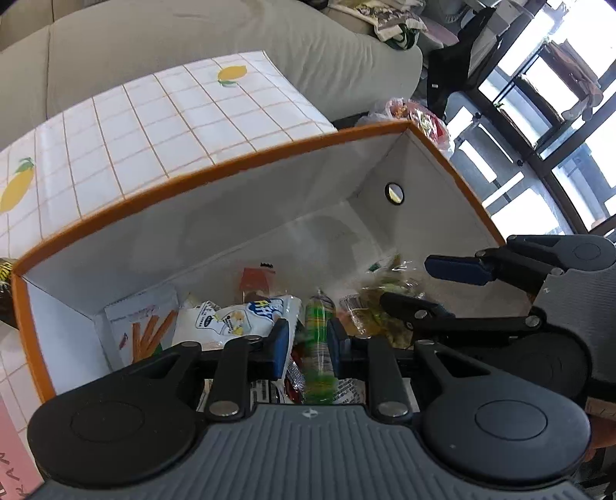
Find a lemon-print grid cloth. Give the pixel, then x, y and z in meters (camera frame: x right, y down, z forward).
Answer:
(154, 123), at (-0.185, -0.160, 0.283)

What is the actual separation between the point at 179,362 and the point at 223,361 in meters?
0.015

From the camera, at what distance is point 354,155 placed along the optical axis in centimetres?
21.5

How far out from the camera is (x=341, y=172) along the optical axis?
9.07 inches

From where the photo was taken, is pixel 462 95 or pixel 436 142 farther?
pixel 462 95

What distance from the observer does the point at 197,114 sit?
1.001 feet

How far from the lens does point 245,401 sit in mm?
63

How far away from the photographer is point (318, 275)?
26.2cm

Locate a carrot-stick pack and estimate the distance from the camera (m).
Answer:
[143,327], 0.190 m

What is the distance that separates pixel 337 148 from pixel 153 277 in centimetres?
16.6

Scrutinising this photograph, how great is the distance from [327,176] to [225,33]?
438mm

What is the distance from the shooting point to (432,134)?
2.442 ft

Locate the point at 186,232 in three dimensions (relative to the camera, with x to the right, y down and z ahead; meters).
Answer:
(-0.078, -0.016, 0.171)

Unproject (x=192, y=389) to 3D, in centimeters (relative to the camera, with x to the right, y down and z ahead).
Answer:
(-3.6, 4.1, 7.7)

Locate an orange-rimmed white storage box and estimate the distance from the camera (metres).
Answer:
(246, 162), 0.150 metres

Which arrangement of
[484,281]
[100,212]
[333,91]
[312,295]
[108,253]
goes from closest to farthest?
[100,212] < [108,253] < [484,281] < [312,295] < [333,91]

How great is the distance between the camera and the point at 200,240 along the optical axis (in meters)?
0.192

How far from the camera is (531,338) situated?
91 millimetres

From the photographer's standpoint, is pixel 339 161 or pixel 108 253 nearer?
pixel 108 253

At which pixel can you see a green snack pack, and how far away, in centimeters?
(318, 346), 18.9 centimeters

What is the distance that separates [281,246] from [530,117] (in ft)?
6.820
